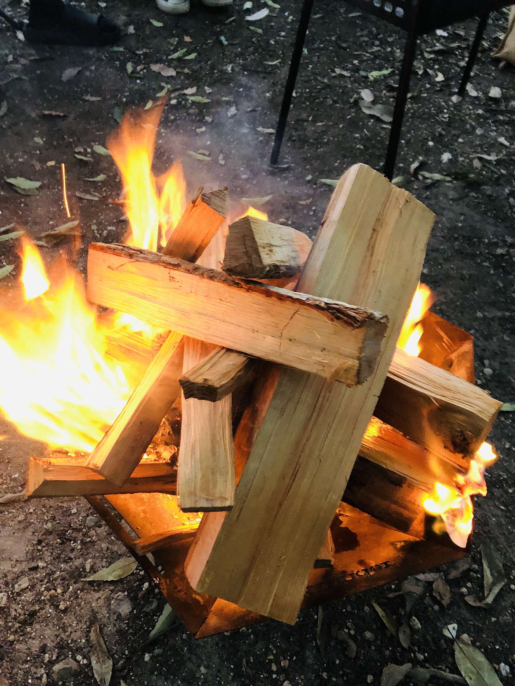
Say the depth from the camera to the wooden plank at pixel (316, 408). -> 0.6 metres
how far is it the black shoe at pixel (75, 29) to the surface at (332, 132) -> 0.6 metres
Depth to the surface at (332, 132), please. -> 1.5 metres
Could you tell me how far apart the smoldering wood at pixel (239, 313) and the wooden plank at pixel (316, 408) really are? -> 0.1 metres
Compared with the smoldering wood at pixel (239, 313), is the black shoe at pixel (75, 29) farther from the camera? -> yep
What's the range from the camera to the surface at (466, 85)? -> 1.7 metres
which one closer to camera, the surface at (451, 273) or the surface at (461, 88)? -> the surface at (451, 273)
